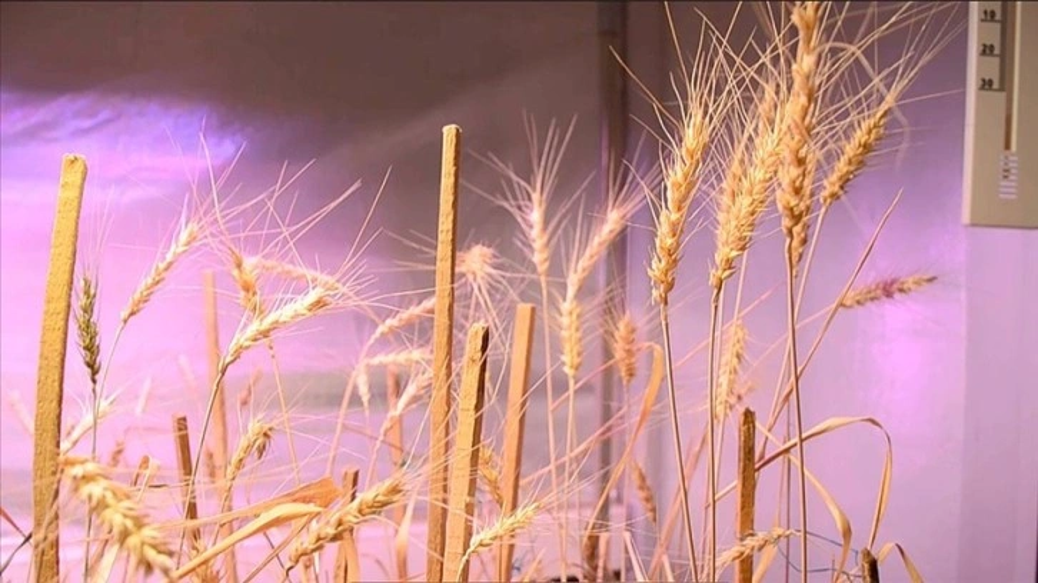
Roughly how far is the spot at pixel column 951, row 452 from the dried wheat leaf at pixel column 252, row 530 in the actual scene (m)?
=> 0.548 m.
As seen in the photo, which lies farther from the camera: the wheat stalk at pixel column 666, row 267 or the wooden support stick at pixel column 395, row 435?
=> The wooden support stick.
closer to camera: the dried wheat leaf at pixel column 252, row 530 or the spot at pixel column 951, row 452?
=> The dried wheat leaf at pixel column 252, row 530.
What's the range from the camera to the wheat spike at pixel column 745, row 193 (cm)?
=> 72.8 cm.
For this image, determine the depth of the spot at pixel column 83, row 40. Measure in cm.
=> 118.0 cm.
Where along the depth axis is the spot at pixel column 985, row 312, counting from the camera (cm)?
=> 99.3 cm.
